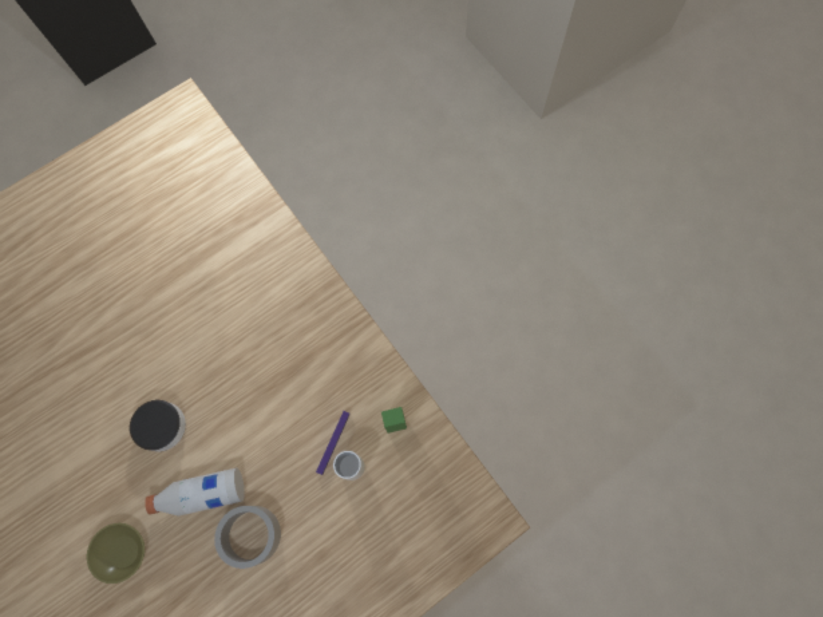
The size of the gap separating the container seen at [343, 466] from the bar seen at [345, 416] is 2 cm.
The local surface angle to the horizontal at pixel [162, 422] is 0°.
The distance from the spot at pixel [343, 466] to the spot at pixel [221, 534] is 22 cm.
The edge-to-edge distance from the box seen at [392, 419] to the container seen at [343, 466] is 6 cm.
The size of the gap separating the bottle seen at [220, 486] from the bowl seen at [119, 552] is 3 cm.
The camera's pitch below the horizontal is 73°.
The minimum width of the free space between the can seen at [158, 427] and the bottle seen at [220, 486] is 6 cm.
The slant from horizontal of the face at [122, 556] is 0°.
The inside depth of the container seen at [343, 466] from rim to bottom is 6 cm.
